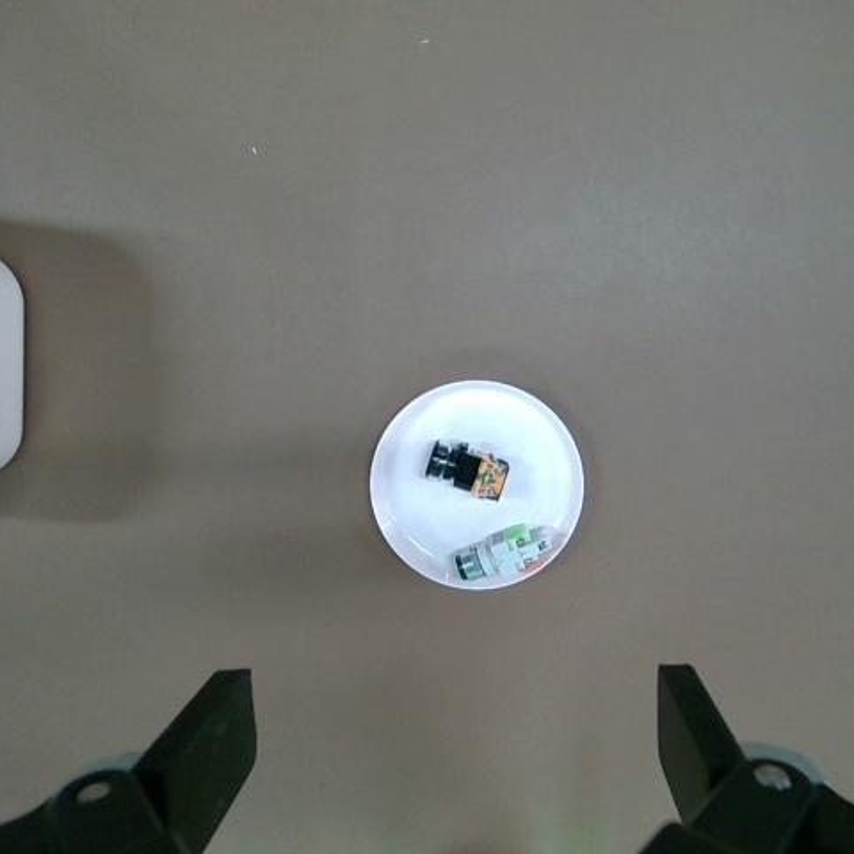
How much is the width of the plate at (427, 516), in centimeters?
18.5 cm.
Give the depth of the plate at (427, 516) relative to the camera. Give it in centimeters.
61.3 cm.
